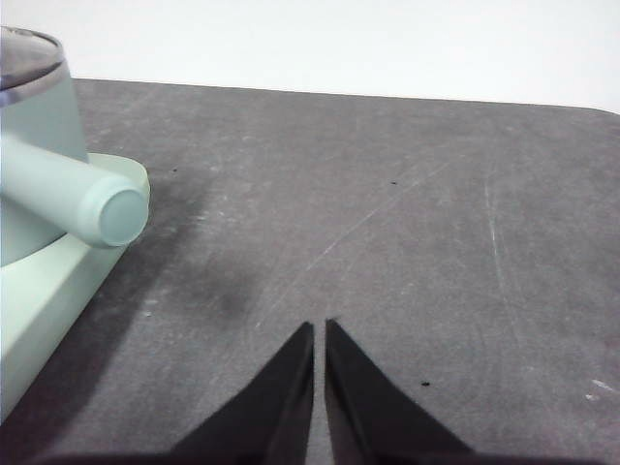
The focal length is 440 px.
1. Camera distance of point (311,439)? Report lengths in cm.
About 21.9 cm from the camera.
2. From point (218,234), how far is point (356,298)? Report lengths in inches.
It comes to 5.1 in.
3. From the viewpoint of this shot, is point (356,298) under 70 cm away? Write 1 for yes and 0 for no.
1
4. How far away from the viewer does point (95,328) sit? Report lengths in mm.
270 mm, roughly.
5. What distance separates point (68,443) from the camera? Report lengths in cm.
The depth is 21.0 cm.
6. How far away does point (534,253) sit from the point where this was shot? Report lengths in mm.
Depth: 360 mm.
